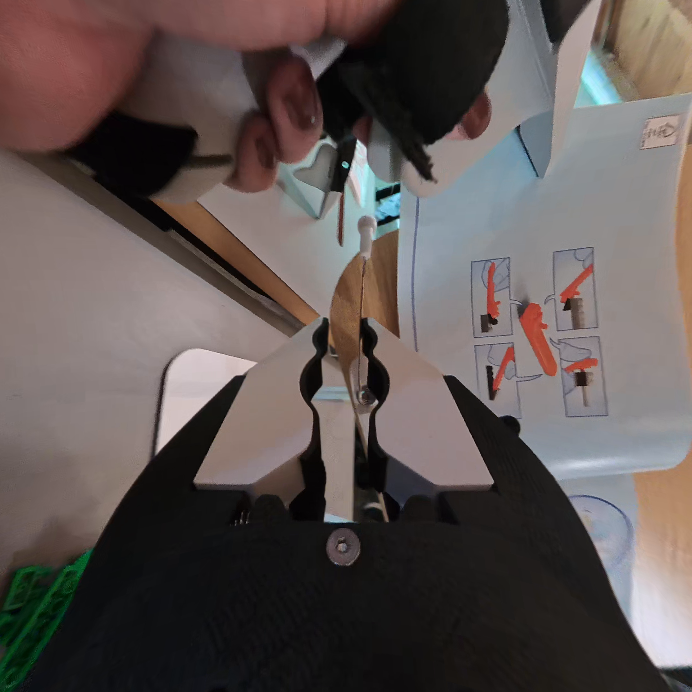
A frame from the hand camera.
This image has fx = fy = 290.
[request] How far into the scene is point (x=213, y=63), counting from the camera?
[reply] 6.7 centimetres
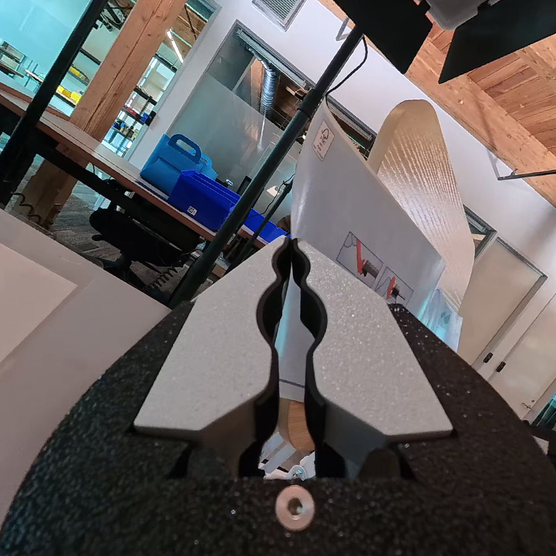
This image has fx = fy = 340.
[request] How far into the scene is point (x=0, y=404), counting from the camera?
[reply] 23.6 centimetres
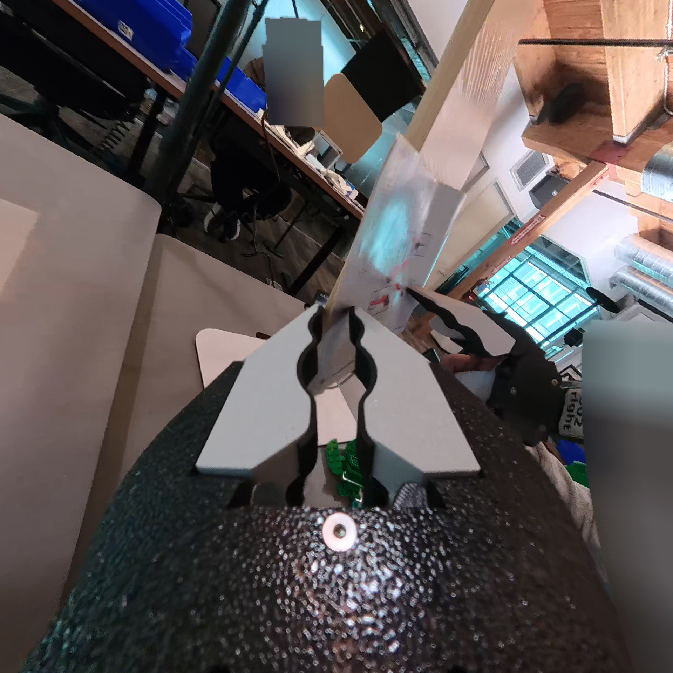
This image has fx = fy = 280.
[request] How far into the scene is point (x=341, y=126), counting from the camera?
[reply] 135.7 centimetres
